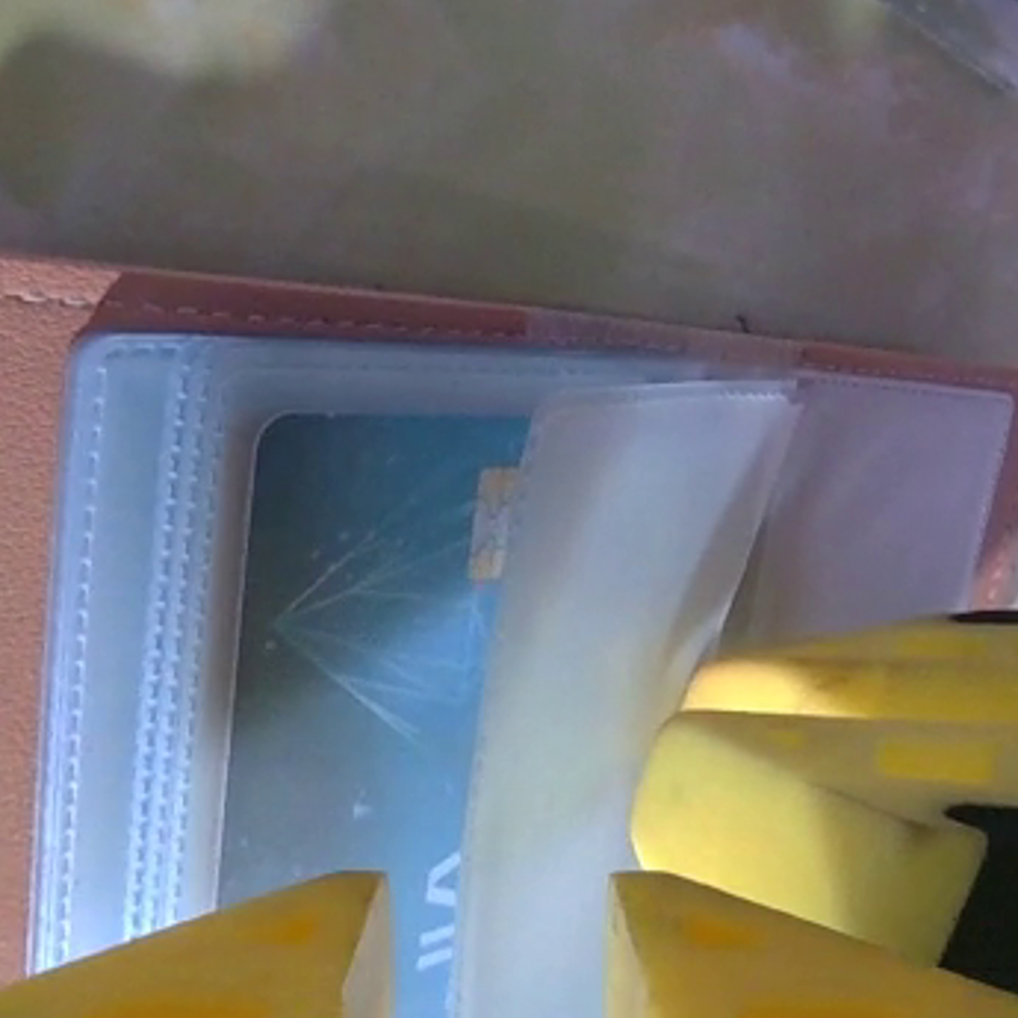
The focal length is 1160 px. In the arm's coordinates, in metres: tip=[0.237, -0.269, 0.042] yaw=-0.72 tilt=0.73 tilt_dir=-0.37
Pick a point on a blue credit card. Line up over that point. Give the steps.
Blue credit card: pixel (382, 511)
Where the gripper would land: (370, 766)
Offset right in the picture ≈ 0.002 m
Offset up in the picture ≈ 0.025 m
Picture right, in the arm's axes = (cos(yaw), sin(yaw)) = (cos(-0.72), sin(-0.72)) = (0.752, -0.659)
Picture up, in the arm's axes = (-sin(yaw), cos(yaw)) = (0.659, 0.752)
Move = offset right × picture right + offset up × picture up = 0.002 × (0.752, -0.659) + 0.025 × (0.659, 0.752) = (0.018, 0.017) m
Target = tip + move = (0.237, -0.269) + (0.018, 0.017) = (0.255, -0.252) m
Length of the move = √(0.018² + 0.017²) = 0.025 m
Lined up already (within 0.02 m)? 0.025 ≥ 0.02, so no
